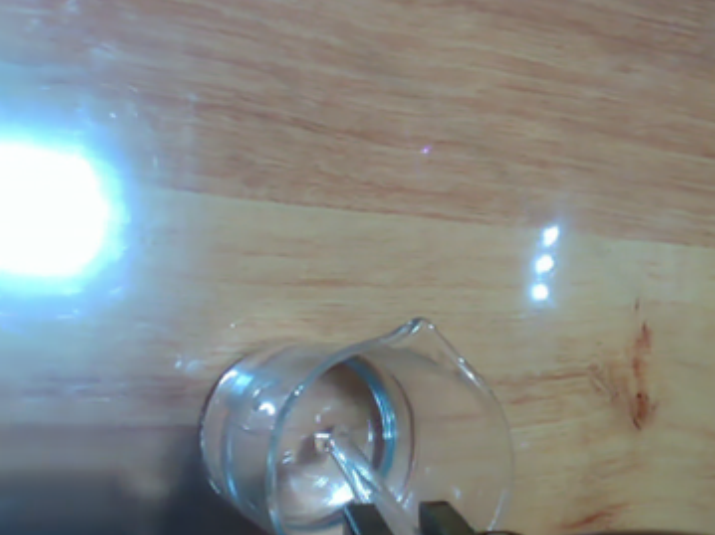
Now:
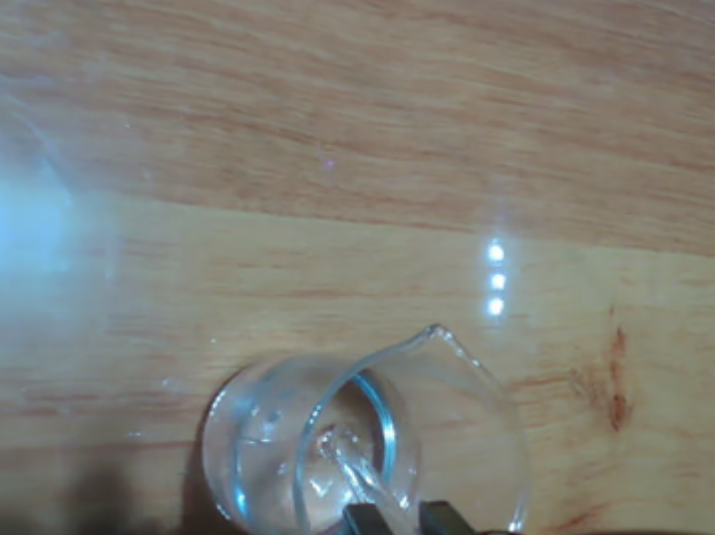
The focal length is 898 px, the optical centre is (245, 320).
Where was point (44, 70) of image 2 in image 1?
[56, 60]
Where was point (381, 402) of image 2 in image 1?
[382, 393]
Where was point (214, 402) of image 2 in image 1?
[216, 388]
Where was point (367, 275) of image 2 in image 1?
[377, 265]
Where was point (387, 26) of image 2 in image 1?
[404, 14]
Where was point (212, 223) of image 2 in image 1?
[219, 211]
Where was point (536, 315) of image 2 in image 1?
[555, 308]
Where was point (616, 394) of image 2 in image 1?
[639, 392]
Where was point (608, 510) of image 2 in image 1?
[626, 509]
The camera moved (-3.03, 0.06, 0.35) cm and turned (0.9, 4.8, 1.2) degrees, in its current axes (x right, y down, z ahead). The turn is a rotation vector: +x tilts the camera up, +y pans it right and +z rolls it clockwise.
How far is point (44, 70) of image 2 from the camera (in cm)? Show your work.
In image 1: (56, 60)
Lens distortion: small
Corrected for the turn = (56, 60) rotated by (-0.9, -4.8, -1.2) degrees = (-29, 75)
Parallax in x = -29 − 44 = -73 px
Pixels from centre = -29 − 245 = -274 px
Depth = (focal length × move right − pixels from centre × move ahead) / parallax = (898 × (-3.03) − (-274) × 0.35) / (-73) = (-2720.94 − (-95.9)) / (-73) = -2625.04 / (-73) = 36.0 cm
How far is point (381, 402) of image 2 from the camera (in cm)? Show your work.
In image 1: (382, 393)
Lens distortion: small
Corrected for the turn = (382, 393) rotated by (-0.9, -4.8, -1.2) degrees = (308, 404)
Parallax in x = 308 − 381 = -73 px
Pixels from centre = 308 − 245 = 63 px
Depth = (focal length × move right − pixels from centre × move ahead) / parallax = (898 × (-3.03) − 63 × 0.35) / (-73) = (-2720.94 − 22.05) / (-73) = -2742.99 / (-73) = 37.6 cm
